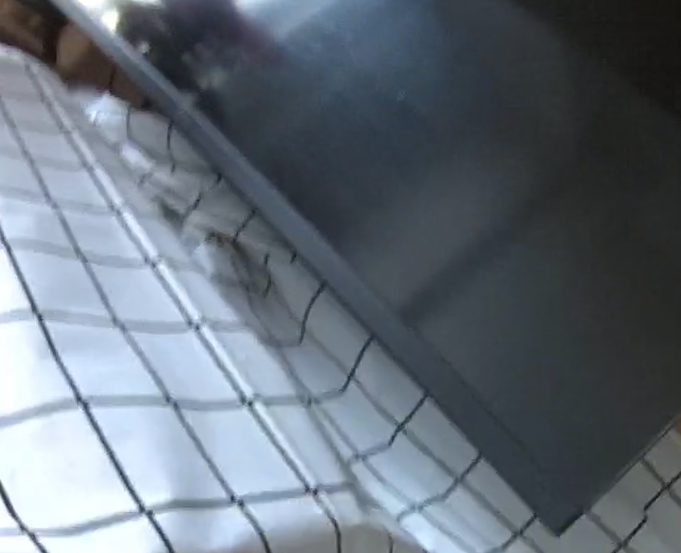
<question>Going by depth from the camera, is the spot at x=125, y=535 the nearer one relative to the dark screen at x=548, y=171?</question>
<answer>Yes.</answer>
<question>From where this photo was taken, how far away is the spot at x=245, y=542 (millimeters)?</question>
<answer>203 millimetres.</answer>
<question>Seen from the camera, which is farther off, the spot at x=105, y=476 or the spot at x=334, y=412?</question>
<answer>The spot at x=334, y=412.</answer>
<question>Which of these two is further from the camera: the spot at x=611, y=423, the spot at x=56, y=523?</question>
<answer>The spot at x=611, y=423.</answer>
